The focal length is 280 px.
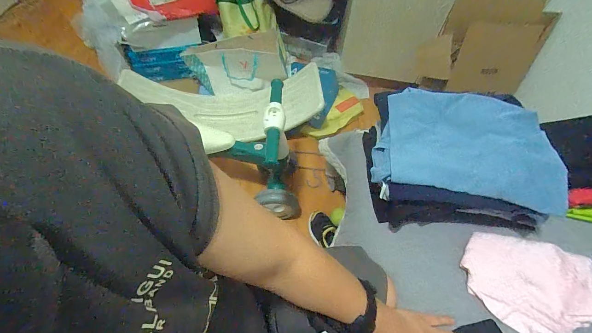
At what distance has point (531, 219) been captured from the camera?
20.15 inches

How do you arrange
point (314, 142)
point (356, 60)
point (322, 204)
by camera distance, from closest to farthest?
point (322, 204), point (314, 142), point (356, 60)

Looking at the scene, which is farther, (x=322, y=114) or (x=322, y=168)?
(x=322, y=114)

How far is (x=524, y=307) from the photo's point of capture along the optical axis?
1.573 feet

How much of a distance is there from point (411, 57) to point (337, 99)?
1.151 ft

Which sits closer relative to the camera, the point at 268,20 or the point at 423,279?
the point at 423,279

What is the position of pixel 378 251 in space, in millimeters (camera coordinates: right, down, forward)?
(168, 173, 572)

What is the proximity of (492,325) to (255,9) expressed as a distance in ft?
4.705

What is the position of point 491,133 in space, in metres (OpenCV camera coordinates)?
(0.371, -0.063, 0.534)

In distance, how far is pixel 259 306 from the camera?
427 mm

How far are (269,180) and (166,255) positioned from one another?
745 millimetres

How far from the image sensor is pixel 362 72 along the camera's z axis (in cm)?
136.3

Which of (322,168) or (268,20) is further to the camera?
(268,20)

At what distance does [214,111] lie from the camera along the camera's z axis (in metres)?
1.296

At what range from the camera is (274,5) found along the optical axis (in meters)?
1.318

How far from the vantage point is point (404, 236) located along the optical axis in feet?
1.860

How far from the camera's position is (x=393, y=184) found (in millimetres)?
539

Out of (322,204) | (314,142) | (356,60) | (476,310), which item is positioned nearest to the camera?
(476,310)

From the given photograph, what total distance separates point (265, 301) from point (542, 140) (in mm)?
577

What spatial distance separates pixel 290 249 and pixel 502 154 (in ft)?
1.472

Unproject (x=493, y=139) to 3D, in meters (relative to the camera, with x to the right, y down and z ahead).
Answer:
(0.371, -0.051, 0.528)

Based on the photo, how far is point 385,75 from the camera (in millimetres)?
1314

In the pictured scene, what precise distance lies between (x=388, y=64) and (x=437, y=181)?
955 mm
